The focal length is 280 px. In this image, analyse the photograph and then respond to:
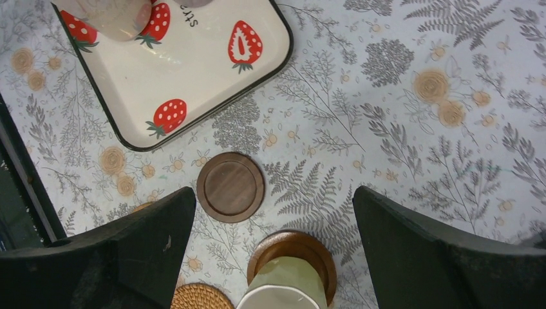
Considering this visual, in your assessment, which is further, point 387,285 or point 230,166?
point 230,166

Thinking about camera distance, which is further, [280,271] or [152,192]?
[152,192]

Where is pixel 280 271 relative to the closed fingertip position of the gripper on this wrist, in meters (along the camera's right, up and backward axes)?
(0.005, -0.089, -0.110)

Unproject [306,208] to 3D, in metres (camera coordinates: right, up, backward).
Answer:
(0.038, -0.064, -0.347)

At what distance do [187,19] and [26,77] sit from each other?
10.41 inches

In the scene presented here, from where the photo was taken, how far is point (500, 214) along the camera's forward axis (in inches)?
12.41

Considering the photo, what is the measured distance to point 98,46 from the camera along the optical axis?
394 millimetres

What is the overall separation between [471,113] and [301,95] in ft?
0.661

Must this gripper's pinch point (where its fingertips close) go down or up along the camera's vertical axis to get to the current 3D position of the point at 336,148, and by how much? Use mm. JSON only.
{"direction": "up", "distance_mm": 30}

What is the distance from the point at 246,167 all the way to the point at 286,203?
0.225 feet

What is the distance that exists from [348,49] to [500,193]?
245mm

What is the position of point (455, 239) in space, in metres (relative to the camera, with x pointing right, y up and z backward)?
(0.050, -0.023, -0.077)

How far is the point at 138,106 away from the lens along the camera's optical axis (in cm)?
38.1

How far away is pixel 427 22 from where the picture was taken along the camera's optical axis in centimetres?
33.5

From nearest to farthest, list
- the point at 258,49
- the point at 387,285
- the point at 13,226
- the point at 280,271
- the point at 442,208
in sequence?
the point at 387,285
the point at 280,271
the point at 442,208
the point at 258,49
the point at 13,226

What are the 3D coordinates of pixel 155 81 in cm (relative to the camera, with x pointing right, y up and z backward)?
(-16.4, 10.4, -37.9)

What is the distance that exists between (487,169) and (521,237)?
84mm

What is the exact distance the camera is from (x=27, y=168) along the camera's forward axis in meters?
0.409

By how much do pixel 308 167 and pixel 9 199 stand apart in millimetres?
441

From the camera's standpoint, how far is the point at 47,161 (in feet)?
1.322

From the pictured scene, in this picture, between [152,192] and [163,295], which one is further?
[152,192]

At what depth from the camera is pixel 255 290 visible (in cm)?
22.9

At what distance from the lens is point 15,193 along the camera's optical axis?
1.333ft

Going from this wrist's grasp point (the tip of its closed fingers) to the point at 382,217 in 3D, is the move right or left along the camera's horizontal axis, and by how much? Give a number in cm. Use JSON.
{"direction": "right", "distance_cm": 4.3}

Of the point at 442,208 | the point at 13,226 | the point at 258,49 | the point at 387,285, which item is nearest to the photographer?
the point at 387,285

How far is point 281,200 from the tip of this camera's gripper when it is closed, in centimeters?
20.6

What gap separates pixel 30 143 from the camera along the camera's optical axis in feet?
1.338
